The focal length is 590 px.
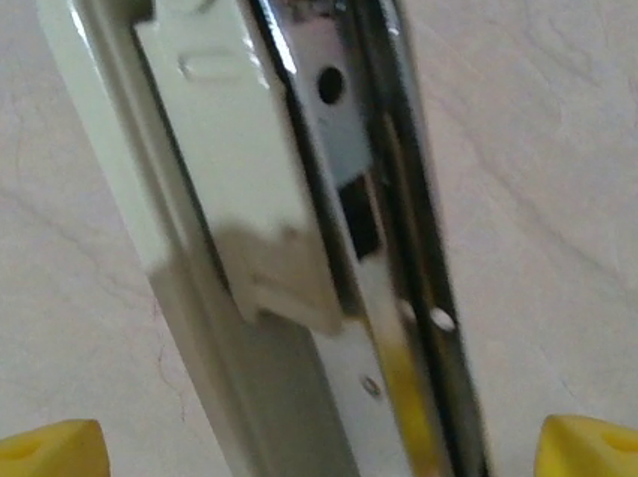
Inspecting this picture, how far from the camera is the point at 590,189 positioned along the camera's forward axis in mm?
353

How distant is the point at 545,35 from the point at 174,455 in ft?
1.229

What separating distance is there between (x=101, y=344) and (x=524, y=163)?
25.8 centimetres

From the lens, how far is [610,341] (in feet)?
0.987

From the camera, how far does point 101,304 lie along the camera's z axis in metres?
0.271

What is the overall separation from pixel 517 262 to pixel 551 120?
117 millimetres

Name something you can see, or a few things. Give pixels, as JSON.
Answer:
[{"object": "bare metal magazine channel", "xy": [348, 319]}]

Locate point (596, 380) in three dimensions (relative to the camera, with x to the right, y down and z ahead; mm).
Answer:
(136, 69, 288)

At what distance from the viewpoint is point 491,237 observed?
0.324 meters

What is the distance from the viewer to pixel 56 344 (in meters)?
0.258

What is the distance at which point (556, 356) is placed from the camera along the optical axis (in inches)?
11.48

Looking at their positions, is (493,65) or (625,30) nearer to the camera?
(493,65)

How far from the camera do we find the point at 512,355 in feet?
0.946

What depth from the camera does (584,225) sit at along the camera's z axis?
1.109ft

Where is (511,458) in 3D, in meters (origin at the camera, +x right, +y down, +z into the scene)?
(0.085, 0.098, 0.262)

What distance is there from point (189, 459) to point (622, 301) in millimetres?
234

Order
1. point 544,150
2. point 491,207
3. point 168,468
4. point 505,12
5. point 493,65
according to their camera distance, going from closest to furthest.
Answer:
1. point 168,468
2. point 491,207
3. point 544,150
4. point 493,65
5. point 505,12
